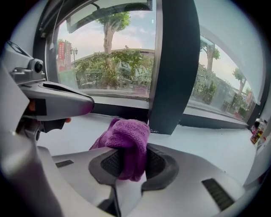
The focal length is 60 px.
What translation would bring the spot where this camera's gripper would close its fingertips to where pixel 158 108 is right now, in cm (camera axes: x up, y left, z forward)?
(5.6, -5.7, 2.7)

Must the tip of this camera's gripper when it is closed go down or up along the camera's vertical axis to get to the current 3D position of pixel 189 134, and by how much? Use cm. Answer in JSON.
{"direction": "down", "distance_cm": 2.8}

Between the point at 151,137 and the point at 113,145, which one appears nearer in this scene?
the point at 113,145

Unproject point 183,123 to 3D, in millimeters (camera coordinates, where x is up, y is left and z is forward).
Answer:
(-46, -172, 197)

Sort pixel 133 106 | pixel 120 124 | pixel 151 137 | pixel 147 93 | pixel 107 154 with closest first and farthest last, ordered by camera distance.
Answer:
pixel 107 154 < pixel 120 124 < pixel 151 137 < pixel 133 106 < pixel 147 93

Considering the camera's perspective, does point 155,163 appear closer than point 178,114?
Yes

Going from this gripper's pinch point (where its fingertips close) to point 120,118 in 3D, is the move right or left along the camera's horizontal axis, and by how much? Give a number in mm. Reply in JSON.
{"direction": "left", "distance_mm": 44}

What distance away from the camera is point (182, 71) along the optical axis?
0.089 meters

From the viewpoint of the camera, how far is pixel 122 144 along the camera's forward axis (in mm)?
75

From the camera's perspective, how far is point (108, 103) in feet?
0.690

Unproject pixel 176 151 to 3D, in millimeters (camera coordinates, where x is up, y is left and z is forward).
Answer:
(-49, -49, 60)

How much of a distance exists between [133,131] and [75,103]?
0.083 metres

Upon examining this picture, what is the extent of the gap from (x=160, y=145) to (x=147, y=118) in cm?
7.9

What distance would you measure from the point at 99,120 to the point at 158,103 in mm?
199

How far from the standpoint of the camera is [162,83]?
10.7 cm

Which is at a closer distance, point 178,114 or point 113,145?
point 113,145

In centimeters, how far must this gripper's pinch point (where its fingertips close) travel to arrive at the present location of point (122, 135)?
3.6

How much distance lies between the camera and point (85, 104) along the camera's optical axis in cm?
7.5

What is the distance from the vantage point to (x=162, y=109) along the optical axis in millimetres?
133

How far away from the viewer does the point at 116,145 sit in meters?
0.075

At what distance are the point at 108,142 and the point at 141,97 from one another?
214mm

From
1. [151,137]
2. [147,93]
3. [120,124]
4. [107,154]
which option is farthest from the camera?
[147,93]

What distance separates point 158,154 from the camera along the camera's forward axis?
0.061 metres

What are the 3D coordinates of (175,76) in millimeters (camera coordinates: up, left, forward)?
(61, -72, 96)

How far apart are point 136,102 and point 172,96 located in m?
0.136

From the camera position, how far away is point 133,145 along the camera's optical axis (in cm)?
7.8

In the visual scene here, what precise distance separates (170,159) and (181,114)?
0.386 ft
